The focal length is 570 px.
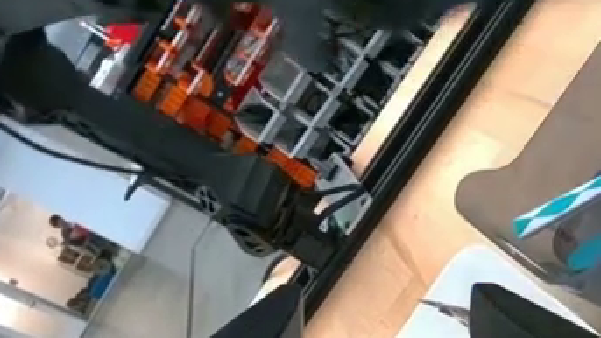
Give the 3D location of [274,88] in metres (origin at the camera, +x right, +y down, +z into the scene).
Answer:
(-0.099, -0.311, 2.241)

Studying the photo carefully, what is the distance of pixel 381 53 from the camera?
2.185m

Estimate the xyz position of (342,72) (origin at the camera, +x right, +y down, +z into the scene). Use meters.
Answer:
(0.164, -0.365, 2.190)

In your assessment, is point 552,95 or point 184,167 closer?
point 552,95

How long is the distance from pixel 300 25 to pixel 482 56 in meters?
0.412

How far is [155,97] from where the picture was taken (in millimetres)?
2466

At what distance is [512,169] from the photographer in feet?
1.199

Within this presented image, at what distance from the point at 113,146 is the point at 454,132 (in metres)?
0.339

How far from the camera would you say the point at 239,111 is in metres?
2.307

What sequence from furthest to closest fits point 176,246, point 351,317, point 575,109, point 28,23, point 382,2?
point 176,246
point 351,317
point 28,23
point 575,109
point 382,2

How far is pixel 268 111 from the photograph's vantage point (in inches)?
90.12

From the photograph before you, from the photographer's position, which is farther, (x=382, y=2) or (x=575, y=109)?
(x=575, y=109)

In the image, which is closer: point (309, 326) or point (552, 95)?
point (552, 95)

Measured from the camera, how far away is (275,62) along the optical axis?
2.222 meters

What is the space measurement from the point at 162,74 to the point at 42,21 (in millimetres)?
1979

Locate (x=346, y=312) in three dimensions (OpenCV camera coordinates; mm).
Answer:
(48, 150, 578)

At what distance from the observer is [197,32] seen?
2.208 metres

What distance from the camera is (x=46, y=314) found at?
16.482 ft

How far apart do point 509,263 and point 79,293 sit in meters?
5.324

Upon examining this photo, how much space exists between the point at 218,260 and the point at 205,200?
3.727 m

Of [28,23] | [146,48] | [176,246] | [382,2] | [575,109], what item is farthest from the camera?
[176,246]

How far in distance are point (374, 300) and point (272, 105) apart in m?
1.777

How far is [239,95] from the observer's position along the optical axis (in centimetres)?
230.7
